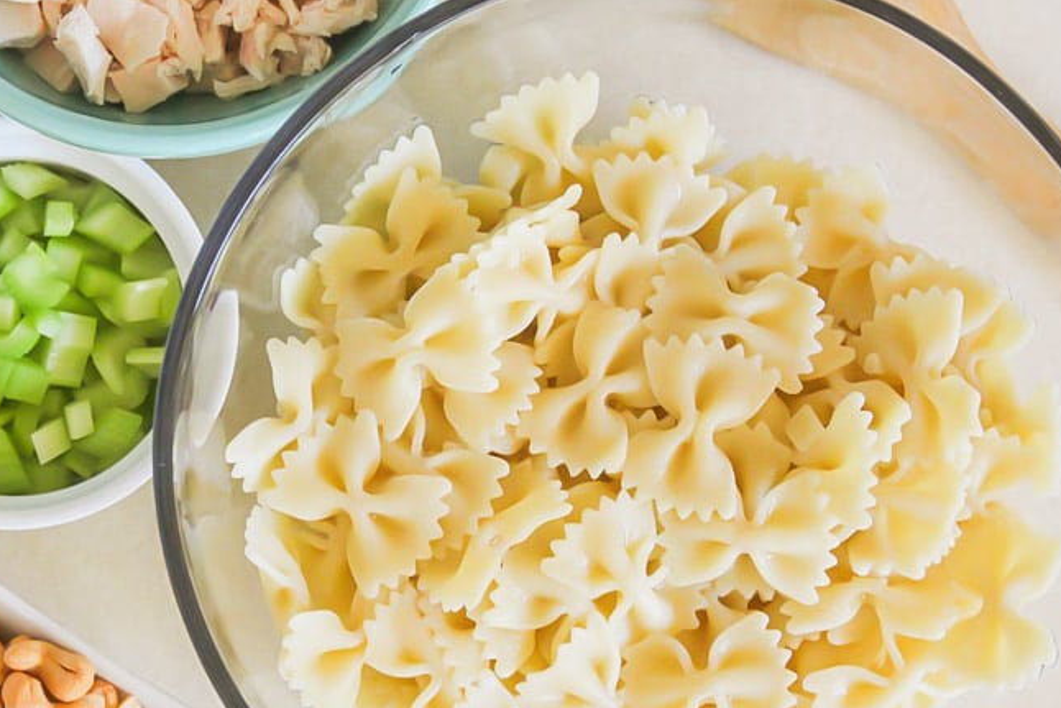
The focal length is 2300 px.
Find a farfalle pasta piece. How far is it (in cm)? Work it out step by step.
Position in the image: (695, 426)
Edges: (674, 513), (715, 344)
Apparent span = sqrt((715 - 674)**2 + (513 - 344)**2) = 174 px
True span ~ 3.7 cm
Depth = focal length * true span / apparent span = 2300 * 3.7 / 174 = 48.9 cm
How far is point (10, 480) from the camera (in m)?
0.559
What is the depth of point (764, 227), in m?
0.499
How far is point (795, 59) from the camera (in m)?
0.530
